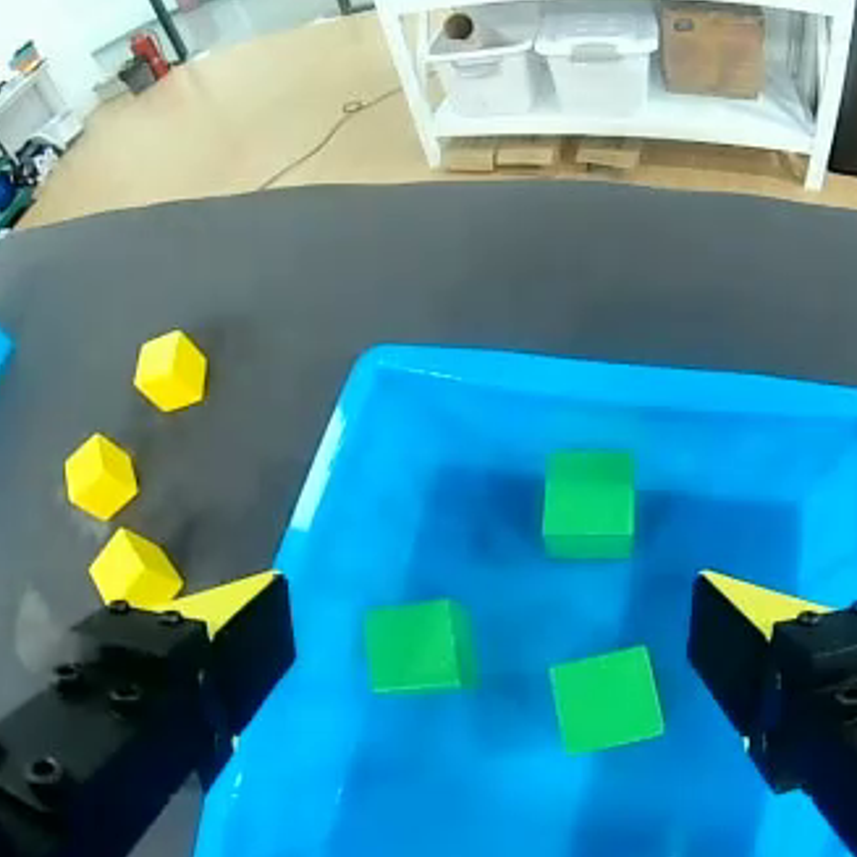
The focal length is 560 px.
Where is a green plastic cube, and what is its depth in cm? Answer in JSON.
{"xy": [588, 483], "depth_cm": 18.0}
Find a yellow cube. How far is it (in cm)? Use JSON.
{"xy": [169, 378], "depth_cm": 25.8}
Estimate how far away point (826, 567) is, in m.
0.154
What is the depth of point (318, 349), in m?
0.282
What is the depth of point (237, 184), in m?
1.795
